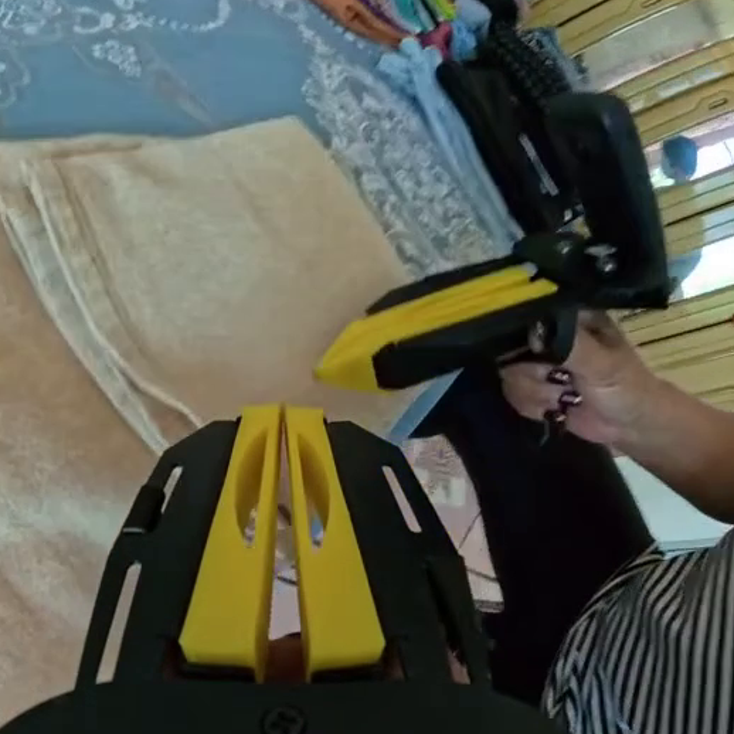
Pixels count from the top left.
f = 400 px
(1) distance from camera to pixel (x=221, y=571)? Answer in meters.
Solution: approx. 0.066 meters
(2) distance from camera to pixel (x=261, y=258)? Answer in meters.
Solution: approx. 0.345 meters
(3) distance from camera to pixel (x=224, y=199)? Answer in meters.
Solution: approx. 0.333 meters
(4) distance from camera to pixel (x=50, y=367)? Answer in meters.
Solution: approx. 0.198 meters
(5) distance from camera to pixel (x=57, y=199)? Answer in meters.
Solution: approx. 0.220 meters
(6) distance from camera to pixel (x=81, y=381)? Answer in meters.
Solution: approx. 0.211 meters
